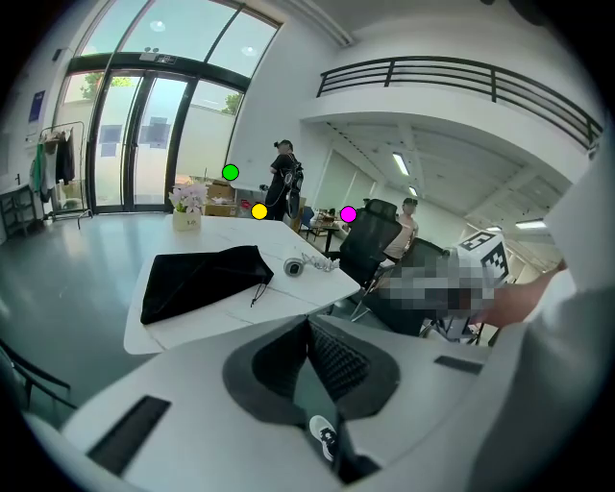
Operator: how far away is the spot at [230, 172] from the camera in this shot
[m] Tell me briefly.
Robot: Roughly 2.32m from the viewpoint.
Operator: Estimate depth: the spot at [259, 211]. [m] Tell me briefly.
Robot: Maybe 2.44m.
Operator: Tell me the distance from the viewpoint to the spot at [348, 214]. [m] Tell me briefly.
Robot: Around 5.37m.
